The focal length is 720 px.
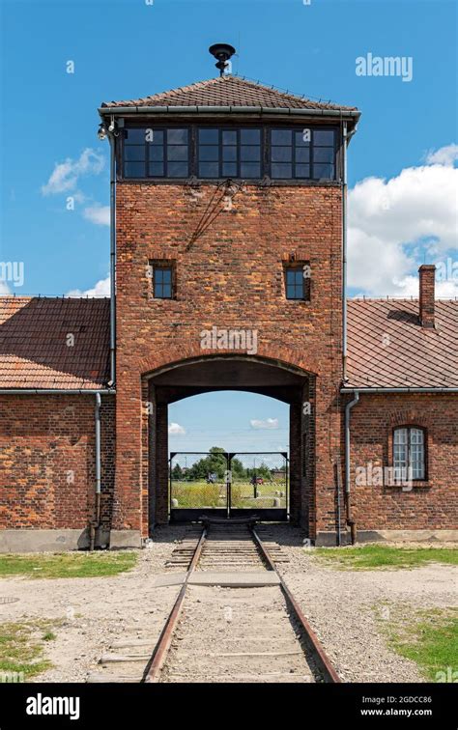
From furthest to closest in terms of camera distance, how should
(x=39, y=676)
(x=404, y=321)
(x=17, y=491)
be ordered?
(x=404, y=321), (x=17, y=491), (x=39, y=676)

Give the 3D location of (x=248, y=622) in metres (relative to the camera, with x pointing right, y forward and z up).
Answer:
(0.25, 9.20, -3.27)

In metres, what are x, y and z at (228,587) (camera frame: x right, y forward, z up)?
(-0.01, 11.86, -3.65)

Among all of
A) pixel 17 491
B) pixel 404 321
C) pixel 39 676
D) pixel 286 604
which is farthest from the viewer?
pixel 404 321

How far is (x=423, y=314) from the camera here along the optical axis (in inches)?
809

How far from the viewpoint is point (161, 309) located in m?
17.3

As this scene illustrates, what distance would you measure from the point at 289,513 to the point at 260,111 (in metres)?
12.3

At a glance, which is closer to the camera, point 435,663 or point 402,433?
point 435,663

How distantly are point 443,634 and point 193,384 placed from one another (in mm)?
13458

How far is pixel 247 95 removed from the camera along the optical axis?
1831 cm

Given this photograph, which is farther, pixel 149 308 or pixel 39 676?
pixel 149 308

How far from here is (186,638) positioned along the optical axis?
8312 mm

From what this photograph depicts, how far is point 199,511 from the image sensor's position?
78.2 feet

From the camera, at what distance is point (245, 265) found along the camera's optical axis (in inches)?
686

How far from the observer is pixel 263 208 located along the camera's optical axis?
57.4 feet

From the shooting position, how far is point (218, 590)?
1159cm

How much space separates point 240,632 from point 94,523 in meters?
8.90

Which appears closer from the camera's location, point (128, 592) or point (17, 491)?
point (128, 592)

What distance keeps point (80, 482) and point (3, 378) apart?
10.2 ft

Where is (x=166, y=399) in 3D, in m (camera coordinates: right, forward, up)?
(-1.96, 22.77, -1.08)

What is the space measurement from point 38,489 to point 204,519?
6.91m

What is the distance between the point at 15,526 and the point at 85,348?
15.3 ft

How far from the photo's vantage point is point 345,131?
1753 cm
